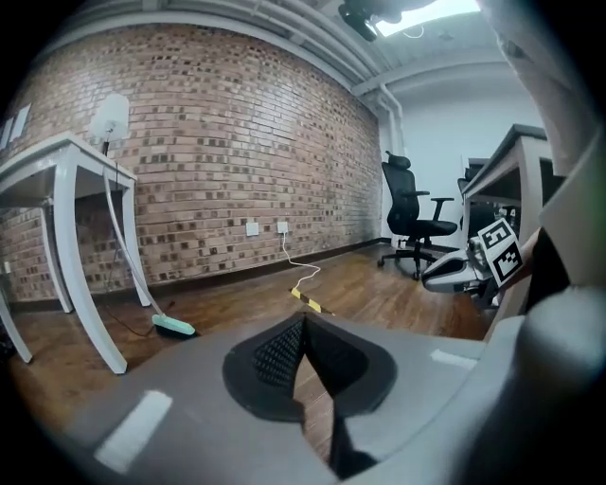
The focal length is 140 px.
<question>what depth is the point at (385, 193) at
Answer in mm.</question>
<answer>Seen from the camera, the point at (385, 193) lies at a depth of 2238 mm.</answer>
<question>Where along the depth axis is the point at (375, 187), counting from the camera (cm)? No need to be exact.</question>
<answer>The point at (375, 187) lies at roughly 206 cm from the camera.</answer>
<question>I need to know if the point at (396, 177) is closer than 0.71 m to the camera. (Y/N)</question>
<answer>N</answer>
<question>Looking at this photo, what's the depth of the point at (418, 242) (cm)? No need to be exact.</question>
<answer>Looking through the camera, the point at (418, 242) is about 110 cm away.</answer>
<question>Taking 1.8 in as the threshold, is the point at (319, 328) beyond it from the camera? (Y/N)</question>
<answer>Y</answer>
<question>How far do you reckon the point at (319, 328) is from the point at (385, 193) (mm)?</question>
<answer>The segment joining the point at (319, 328) and the point at (385, 193) has a length of 2757 mm.</answer>
